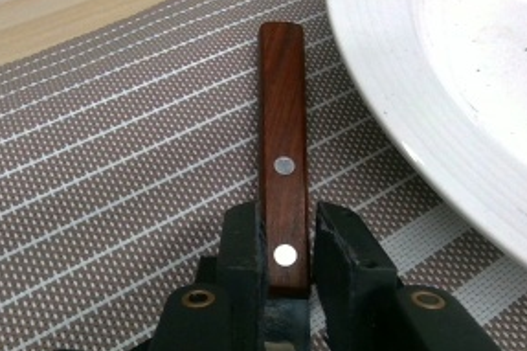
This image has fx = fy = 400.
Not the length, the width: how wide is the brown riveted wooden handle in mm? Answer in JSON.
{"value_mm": 11}

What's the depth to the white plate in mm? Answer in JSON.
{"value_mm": 137}

